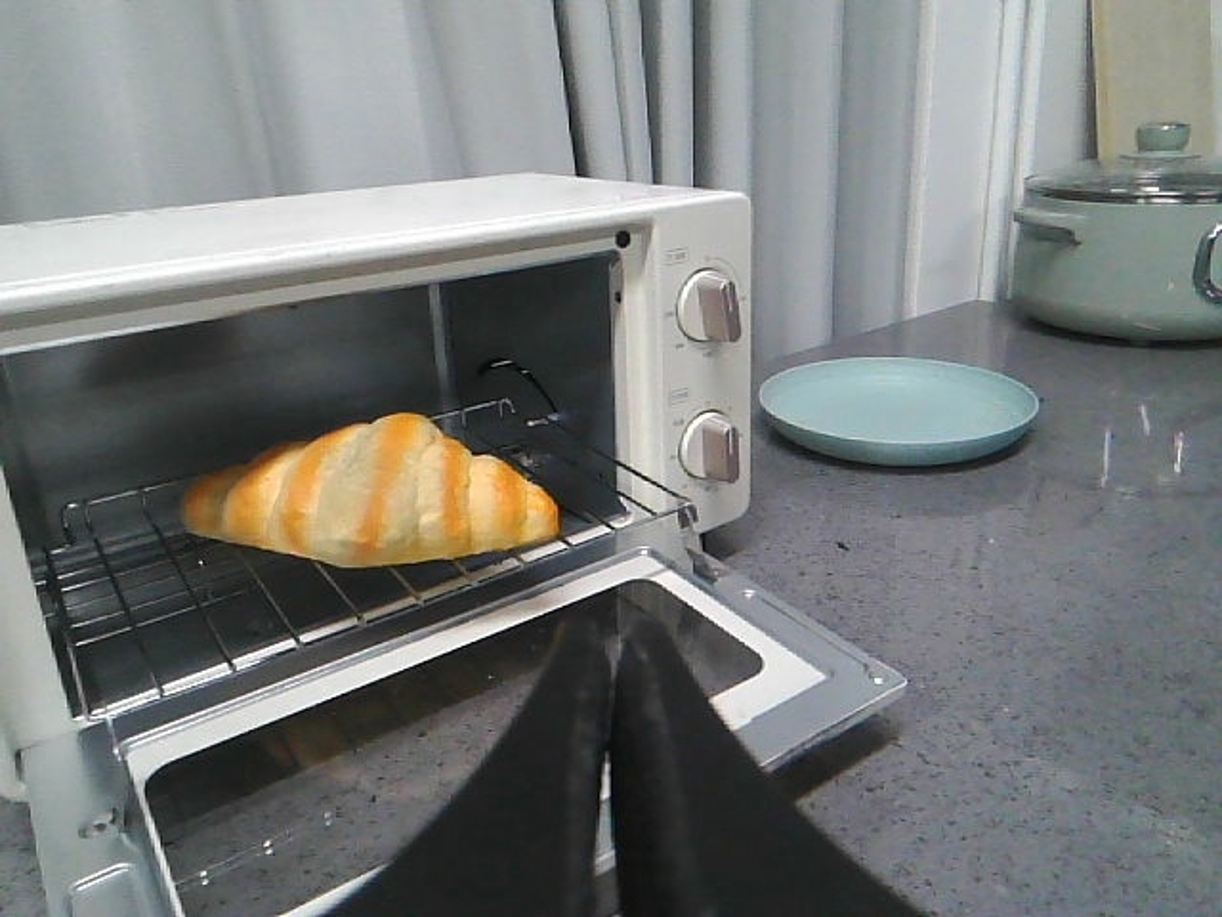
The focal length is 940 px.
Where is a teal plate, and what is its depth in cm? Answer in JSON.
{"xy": [860, 409], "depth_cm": 72.8}
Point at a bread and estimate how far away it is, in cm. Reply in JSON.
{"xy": [384, 491], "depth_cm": 37.2}
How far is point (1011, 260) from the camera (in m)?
1.03
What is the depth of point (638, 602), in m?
0.45
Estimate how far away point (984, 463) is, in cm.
63.2
